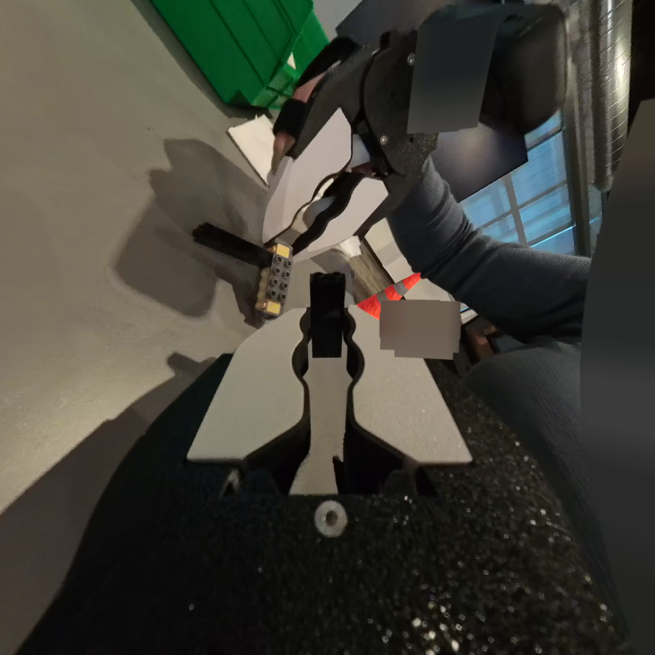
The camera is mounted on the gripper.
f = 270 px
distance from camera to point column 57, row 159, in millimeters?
125mm
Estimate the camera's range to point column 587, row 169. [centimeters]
319.1cm
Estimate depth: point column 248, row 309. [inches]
7.6in
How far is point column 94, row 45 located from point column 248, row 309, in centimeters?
19.4cm
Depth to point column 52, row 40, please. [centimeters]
15.1cm
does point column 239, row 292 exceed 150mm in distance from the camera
yes
